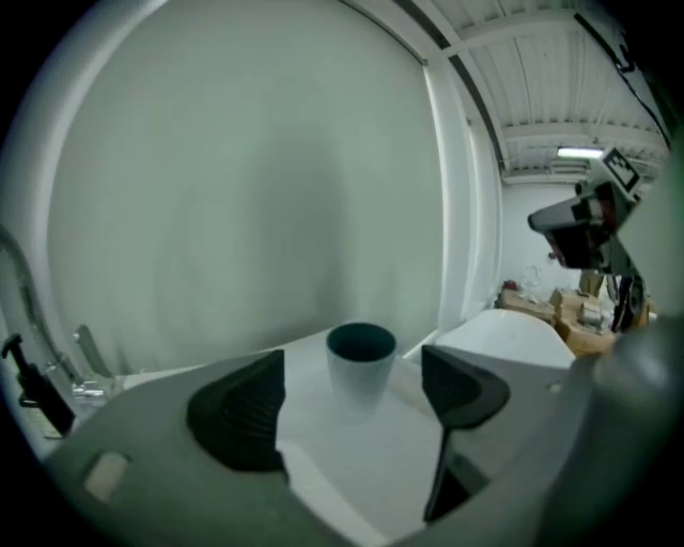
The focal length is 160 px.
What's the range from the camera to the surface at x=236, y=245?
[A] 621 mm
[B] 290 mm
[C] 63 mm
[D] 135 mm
B
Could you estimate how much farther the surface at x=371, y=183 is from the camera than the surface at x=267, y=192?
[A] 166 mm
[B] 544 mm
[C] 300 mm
A
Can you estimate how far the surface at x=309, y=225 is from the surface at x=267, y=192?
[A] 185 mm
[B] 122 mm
B
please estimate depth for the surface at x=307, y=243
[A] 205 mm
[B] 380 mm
B
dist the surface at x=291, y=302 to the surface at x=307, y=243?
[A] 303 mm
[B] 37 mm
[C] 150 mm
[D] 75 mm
C
